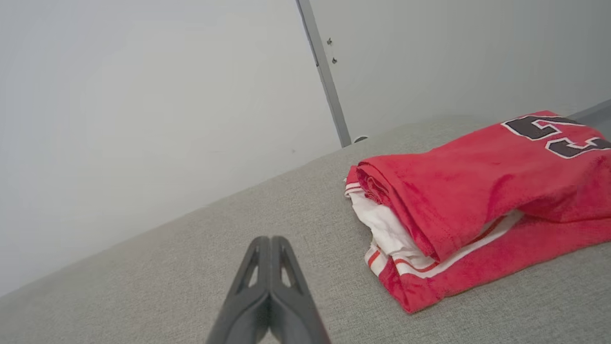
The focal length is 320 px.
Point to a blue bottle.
blue bottle not visible
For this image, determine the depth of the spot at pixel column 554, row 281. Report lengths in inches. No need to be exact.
9
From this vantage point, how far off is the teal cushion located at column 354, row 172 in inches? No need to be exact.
no teal cushion in view
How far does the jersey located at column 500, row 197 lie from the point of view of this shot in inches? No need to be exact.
9
